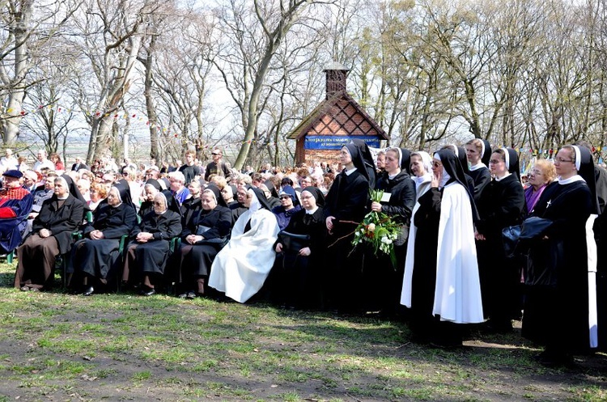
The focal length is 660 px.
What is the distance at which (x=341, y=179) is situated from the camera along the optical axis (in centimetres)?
833

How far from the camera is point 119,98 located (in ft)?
75.3

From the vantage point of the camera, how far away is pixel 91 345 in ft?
20.5

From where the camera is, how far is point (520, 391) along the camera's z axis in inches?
205

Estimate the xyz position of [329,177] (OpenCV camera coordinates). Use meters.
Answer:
(0.59, -0.53, 14.74)

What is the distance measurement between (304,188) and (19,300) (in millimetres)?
4050

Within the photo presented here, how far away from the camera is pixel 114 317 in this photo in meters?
7.65

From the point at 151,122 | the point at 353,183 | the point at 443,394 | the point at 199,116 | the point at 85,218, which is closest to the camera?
the point at 443,394

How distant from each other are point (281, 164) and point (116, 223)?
1562 inches

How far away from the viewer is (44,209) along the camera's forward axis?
9.90 metres

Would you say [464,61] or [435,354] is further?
[464,61]

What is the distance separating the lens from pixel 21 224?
36.2 feet

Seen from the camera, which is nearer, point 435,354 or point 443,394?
point 443,394

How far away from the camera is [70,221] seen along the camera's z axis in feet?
32.2

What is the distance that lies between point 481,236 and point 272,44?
1905cm

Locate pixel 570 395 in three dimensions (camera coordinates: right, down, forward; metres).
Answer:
(2.07, 1.52, 5.12)

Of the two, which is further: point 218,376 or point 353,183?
point 353,183

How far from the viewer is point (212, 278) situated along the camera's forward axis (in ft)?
29.6

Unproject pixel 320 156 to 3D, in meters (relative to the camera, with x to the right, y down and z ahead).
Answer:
(0.91, -2.43, 35.97)

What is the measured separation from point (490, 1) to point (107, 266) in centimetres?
2657

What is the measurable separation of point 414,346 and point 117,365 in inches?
112

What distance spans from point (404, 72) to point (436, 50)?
4447 mm

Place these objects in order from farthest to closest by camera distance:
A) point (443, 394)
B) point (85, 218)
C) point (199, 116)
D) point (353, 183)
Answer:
point (199, 116), point (85, 218), point (353, 183), point (443, 394)
